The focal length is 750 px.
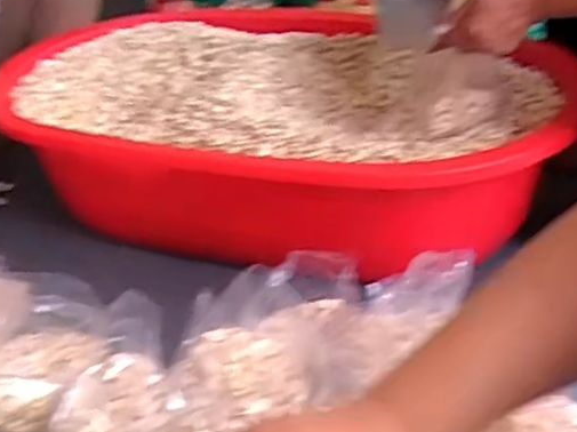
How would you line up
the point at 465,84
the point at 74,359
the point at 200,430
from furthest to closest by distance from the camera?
1. the point at 465,84
2. the point at 74,359
3. the point at 200,430

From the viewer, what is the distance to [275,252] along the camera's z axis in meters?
1.10

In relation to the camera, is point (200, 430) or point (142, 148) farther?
point (142, 148)

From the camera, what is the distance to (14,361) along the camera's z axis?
0.84 metres

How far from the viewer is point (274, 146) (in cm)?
102.2

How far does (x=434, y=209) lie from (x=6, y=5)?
0.85 meters

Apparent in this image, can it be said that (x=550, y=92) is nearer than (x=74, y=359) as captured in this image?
No

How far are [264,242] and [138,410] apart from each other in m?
0.40

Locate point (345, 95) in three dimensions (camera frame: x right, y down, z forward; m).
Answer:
(0.095, -0.199, 1.244)

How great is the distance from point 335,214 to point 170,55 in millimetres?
594

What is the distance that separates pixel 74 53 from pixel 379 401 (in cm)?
121.9

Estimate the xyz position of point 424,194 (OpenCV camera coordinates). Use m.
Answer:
(0.170, -0.026, 0.932)

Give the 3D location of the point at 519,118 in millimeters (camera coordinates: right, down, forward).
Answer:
(328, -138, 1062)

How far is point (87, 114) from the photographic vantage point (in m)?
1.32

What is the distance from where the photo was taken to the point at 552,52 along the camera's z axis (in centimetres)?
118.8

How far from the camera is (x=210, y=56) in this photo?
4.391ft

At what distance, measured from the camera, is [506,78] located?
1.17 meters

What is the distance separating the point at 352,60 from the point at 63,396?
2.545ft

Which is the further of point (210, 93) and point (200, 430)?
point (210, 93)

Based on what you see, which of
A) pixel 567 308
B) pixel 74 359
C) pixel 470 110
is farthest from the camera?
pixel 470 110

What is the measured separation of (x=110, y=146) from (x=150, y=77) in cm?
35.9

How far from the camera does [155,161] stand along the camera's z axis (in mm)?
1032

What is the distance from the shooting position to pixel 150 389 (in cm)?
76.1
